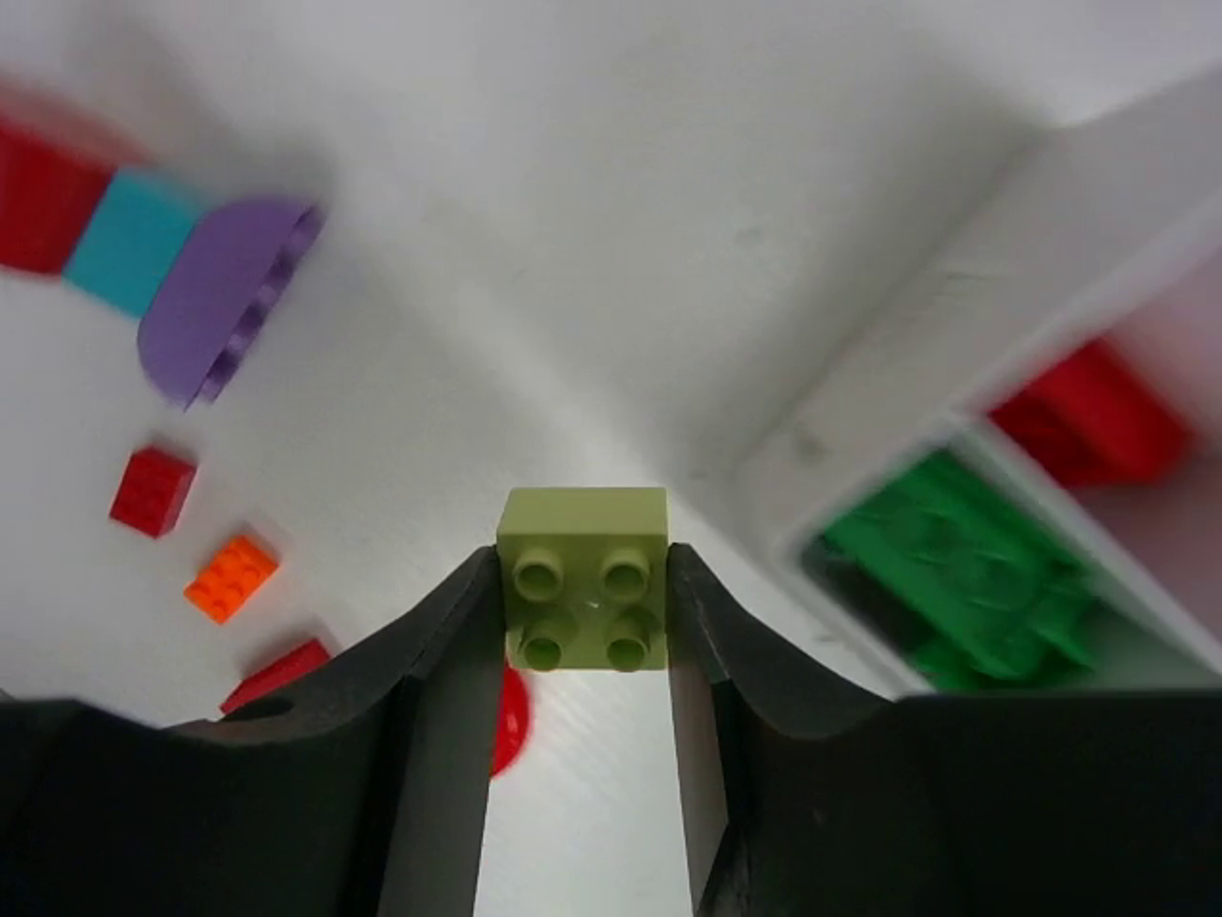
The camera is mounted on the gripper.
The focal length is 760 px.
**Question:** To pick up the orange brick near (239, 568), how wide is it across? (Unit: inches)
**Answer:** That'd be about 0.6 inches.

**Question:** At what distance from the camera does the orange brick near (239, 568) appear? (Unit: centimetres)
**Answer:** That's 23.2 centimetres.

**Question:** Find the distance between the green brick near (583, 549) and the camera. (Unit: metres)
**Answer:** About 0.141 metres from the camera.

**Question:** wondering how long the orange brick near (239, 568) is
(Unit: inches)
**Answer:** About 1.0 inches, I think.

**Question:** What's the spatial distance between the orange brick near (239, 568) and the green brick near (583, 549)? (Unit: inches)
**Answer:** About 5.7 inches, straight-line.

